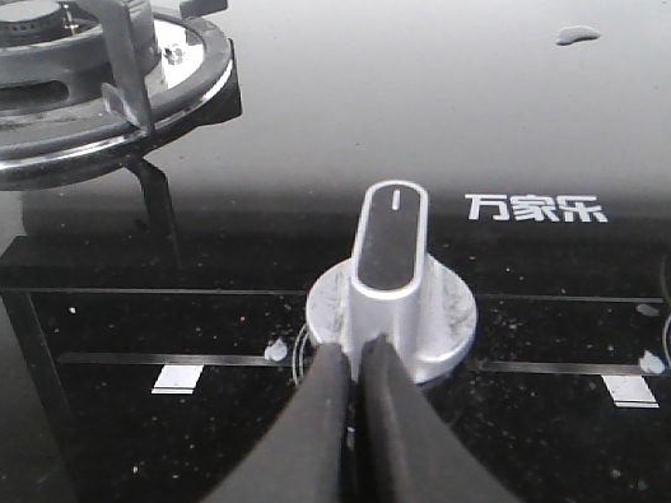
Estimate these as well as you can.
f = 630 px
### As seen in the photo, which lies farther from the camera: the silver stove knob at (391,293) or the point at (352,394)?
I'd go with the silver stove knob at (391,293).

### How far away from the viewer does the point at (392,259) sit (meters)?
0.132 m from the camera.

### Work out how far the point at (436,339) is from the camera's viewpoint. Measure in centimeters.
It's 14.1 cm away.

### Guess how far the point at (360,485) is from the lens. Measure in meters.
Roughly 0.106 m.

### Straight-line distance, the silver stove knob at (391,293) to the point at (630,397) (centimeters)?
Best guess: 7.3 cm.

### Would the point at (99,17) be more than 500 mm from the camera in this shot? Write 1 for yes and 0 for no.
0

